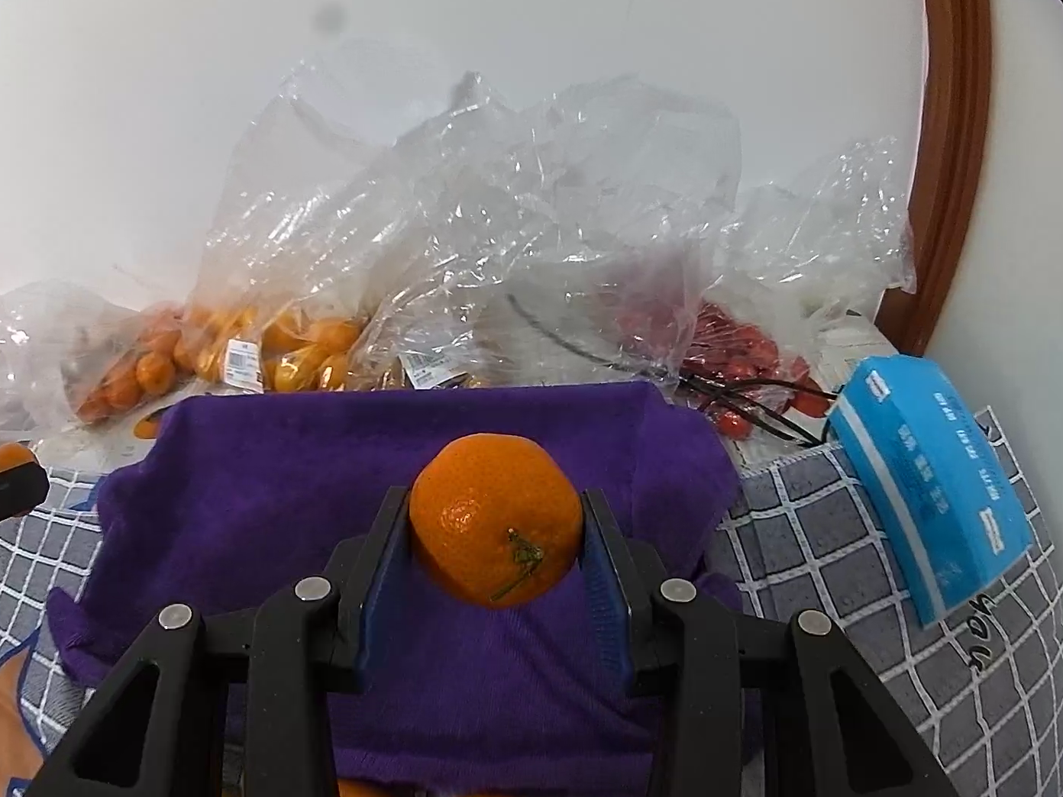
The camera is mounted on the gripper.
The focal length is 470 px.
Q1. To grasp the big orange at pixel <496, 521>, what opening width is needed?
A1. roughly 1.5 inches

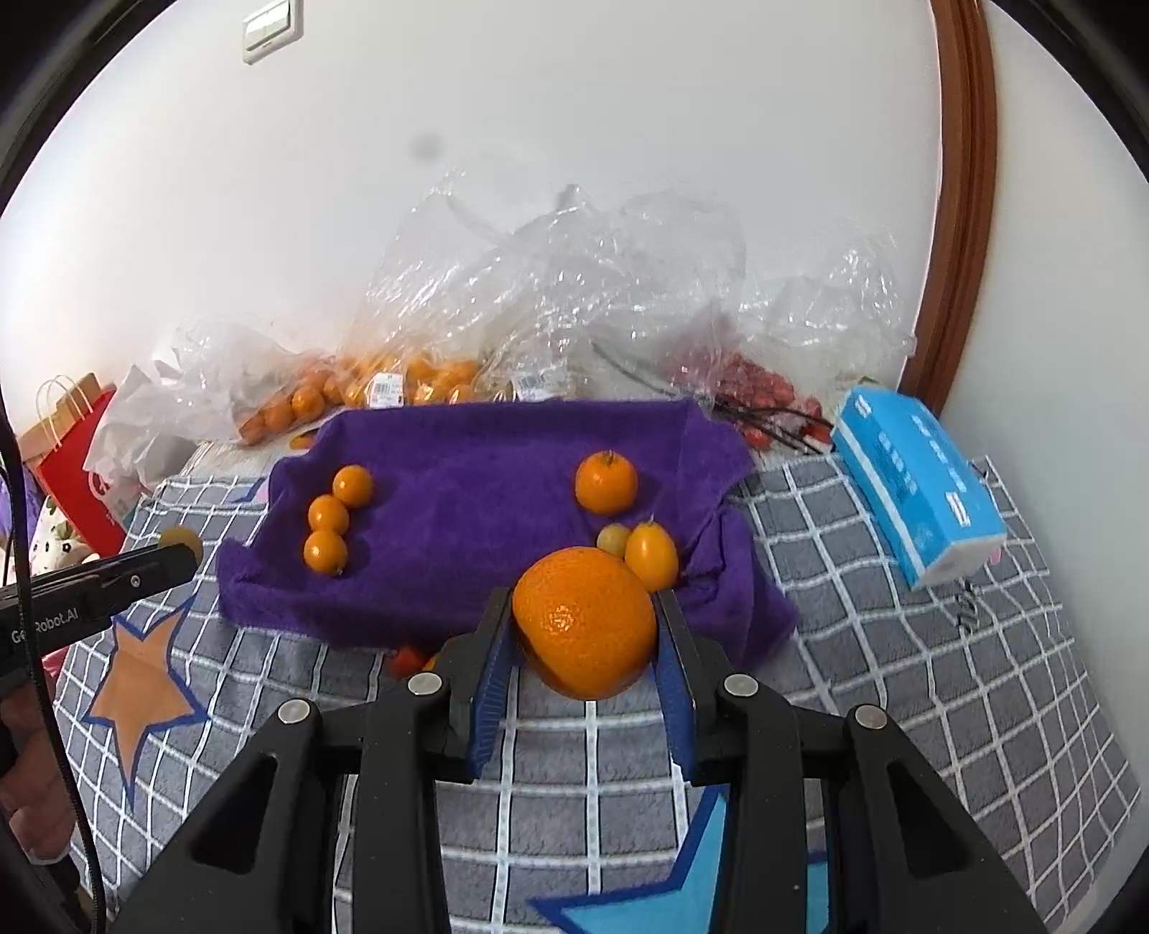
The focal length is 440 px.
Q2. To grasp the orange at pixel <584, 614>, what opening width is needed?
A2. roughly 1.3 inches

